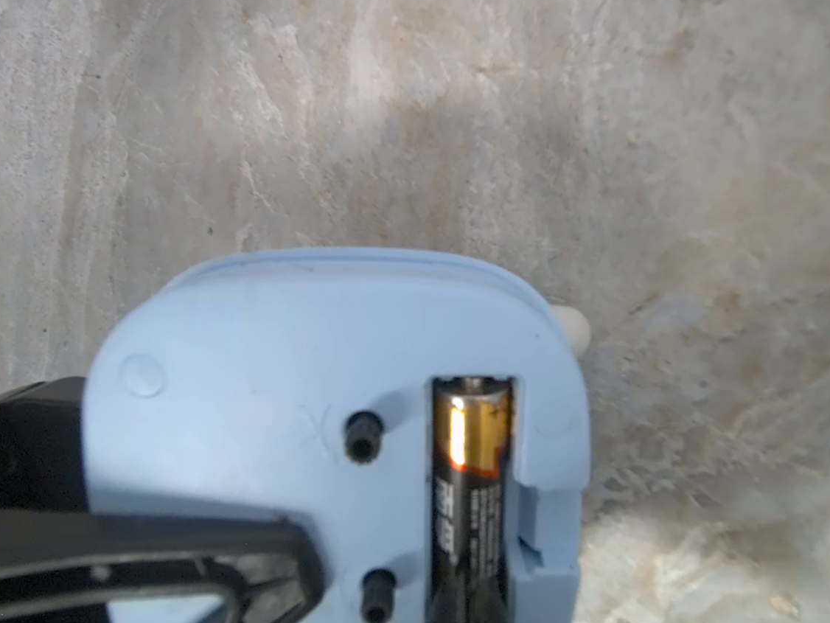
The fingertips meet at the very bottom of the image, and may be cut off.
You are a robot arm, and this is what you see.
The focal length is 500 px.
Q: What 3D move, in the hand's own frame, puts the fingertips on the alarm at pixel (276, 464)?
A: left 3.5 cm, up 3.0 cm and forward 0.3 cm
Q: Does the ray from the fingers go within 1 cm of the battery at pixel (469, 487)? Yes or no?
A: no
